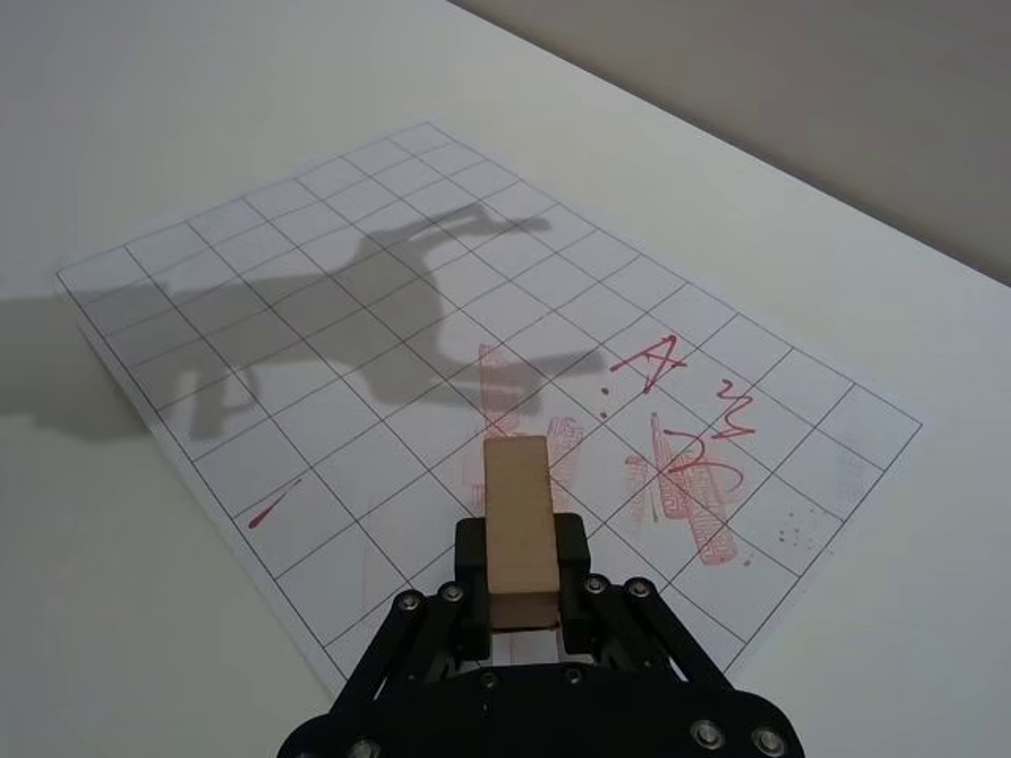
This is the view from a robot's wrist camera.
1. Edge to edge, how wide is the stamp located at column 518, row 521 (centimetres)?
1.8 centimetres
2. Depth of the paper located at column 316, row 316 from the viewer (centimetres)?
24.9 centimetres
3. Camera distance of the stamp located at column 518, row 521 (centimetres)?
16.3 centimetres
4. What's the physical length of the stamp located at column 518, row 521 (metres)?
0.052 metres
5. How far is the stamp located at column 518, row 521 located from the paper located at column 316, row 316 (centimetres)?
13.3 centimetres
